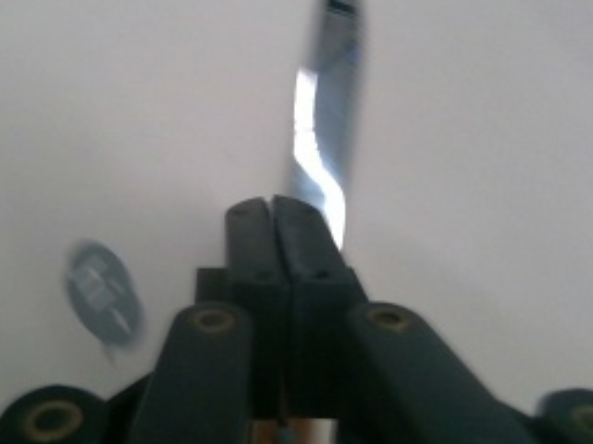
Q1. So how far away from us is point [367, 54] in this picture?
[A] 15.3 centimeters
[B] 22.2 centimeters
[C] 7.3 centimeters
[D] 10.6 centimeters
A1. A

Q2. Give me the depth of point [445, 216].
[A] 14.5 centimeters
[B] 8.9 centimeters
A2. A

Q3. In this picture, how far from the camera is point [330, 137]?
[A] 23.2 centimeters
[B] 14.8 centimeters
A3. B

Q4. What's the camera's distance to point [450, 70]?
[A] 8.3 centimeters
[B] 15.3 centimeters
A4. B

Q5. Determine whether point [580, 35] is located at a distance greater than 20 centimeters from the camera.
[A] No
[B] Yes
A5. A

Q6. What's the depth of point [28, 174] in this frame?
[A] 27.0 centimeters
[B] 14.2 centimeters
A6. B

